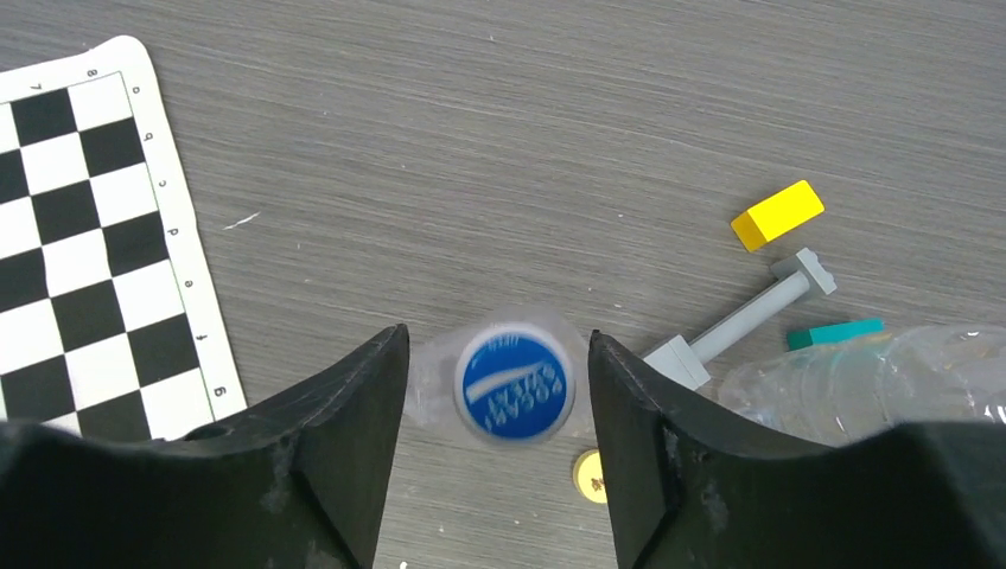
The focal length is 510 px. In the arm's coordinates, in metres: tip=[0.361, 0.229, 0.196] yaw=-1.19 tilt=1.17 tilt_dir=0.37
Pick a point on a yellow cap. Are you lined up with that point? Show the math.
Yellow cap: pixel (589, 477)
Where the gripper would land, going straight down: (490, 394)
Gap right in the image ~ 0.059 m
Gap up in the image ~ -0.049 m
Image right, in the arm's axes = (cos(yaw), sin(yaw)) = (cos(-1.19), sin(-1.19)) = (0.372, -0.928)
Image up, in the arm's axes = (-sin(yaw), cos(yaw)) = (0.928, 0.372)
Move = gap right * image right + gap up * image up = 0.059 * (0.372, -0.928) + (-0.049) * (0.928, 0.372) = (-0.024, -0.073) m
Goal = tip + move = (0.361, 0.229) + (-0.024, -0.073) = (0.337, 0.156) m
Length of the move = sqrt((-0.024)**2 + (-0.073)**2) = 0.077 m
Lined up (within 0.02 m)? 0.077 >= 0.02, so no
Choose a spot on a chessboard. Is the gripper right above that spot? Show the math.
Chessboard: pixel (116, 362)
Where the gripper would land, going straight down: (490, 394)
Gap right in the image ~ -0.230 m
Gap up in the image ~ 0.017 m
Image right, in the arm's axes = (cos(yaw), sin(yaw)) = (cos(-1.19), sin(-1.19)) = (0.372, -0.928)
Image up, in the arm's axes = (-sin(yaw), cos(yaw)) = (0.928, 0.372)
Move = gap right * image right + gap up * image up = -0.230 * (0.372, -0.928) + 0.017 * (0.928, 0.372) = (-0.070, 0.220) m
Goal = tip + move = (0.361, 0.229) + (-0.070, 0.220) = (0.291, 0.449) m
Length of the move = sqrt((-0.070)**2 + 0.220**2) = 0.231 m
Lined up (within 0.02 m)? 0.231 >= 0.02, so no
